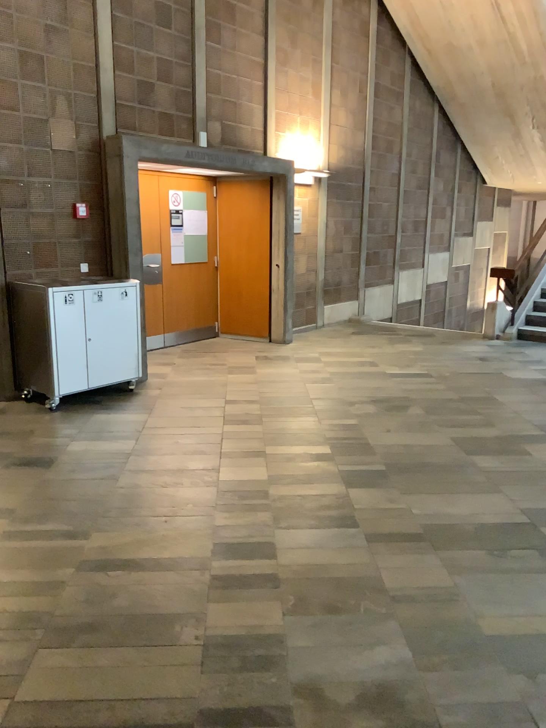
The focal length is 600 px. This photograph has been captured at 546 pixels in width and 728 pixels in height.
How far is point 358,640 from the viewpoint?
225 cm

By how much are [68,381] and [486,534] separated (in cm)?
340

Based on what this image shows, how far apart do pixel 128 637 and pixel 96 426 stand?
2.46 metres

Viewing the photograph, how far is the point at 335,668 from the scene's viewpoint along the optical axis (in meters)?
2.11

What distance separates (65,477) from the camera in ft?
12.0

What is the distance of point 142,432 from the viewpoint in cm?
442

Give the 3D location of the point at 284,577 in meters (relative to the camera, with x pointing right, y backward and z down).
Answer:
(0.04, -2.64, 0.94)

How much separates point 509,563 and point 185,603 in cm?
147

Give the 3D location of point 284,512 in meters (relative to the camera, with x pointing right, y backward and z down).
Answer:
(0.05, -3.25, 0.81)

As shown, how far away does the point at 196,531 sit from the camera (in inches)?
119

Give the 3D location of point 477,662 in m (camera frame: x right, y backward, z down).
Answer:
(0.72, -2.14, 1.07)

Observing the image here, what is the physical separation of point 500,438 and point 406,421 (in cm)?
70

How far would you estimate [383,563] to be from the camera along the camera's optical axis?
2.77 metres

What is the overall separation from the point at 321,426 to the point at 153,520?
1.77m

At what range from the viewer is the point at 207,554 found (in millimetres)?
2822

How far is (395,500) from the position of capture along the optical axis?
3395 mm

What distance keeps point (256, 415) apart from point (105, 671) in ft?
9.26

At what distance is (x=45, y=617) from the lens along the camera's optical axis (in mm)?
2373
